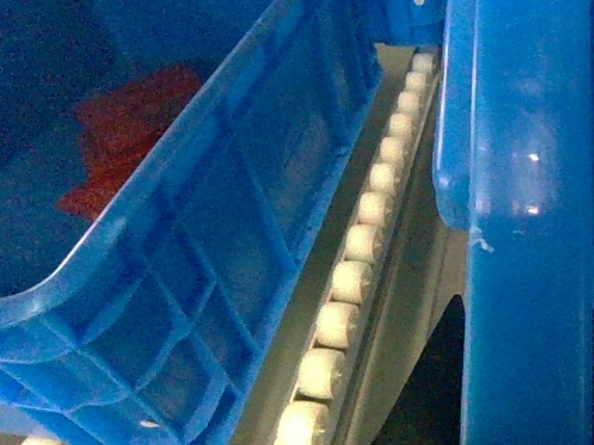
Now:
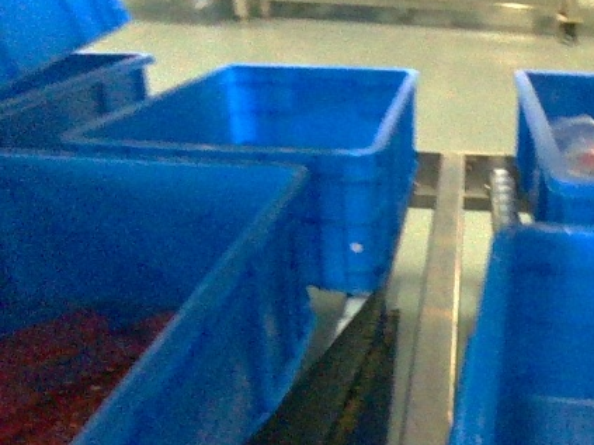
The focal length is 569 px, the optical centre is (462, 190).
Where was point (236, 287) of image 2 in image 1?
[297, 23]
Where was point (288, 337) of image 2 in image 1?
[357, 85]
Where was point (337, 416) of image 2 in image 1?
on the gripper
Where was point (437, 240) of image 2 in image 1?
out of view
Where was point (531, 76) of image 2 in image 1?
out of view
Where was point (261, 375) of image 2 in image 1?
[333, 113]
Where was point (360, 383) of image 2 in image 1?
on the gripper
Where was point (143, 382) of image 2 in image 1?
[219, 91]
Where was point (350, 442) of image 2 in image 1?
on the gripper
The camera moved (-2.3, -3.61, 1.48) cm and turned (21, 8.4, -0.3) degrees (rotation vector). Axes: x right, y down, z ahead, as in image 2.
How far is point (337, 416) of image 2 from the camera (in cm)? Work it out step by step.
Same point in image 1: it moves with the camera, so can't triangulate
Depth by eye ~ 7.3 cm
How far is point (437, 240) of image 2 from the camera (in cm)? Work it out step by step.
Same point in image 1: out of view, so can't triangulate
Depth by eye ~ 71.7 cm
